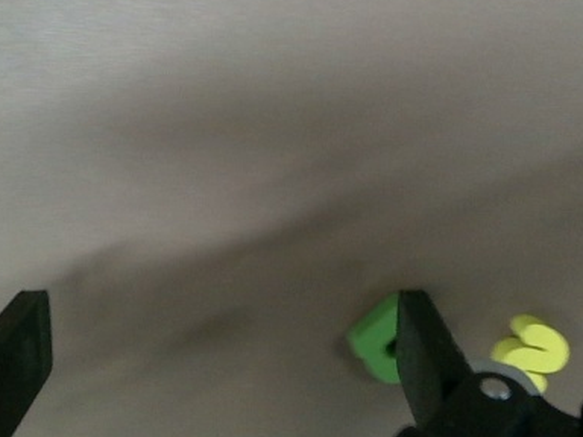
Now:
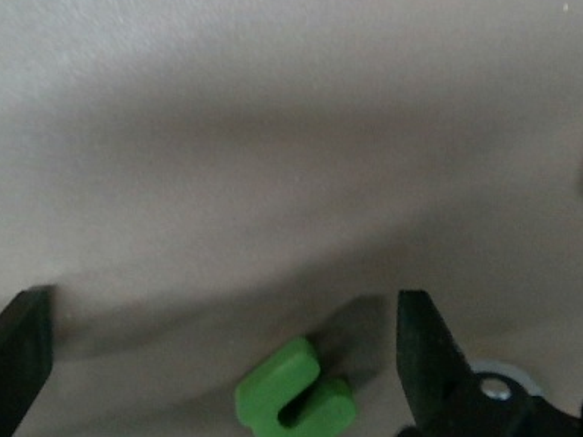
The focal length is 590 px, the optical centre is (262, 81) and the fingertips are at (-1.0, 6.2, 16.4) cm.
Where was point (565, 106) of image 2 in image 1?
[579, 116]
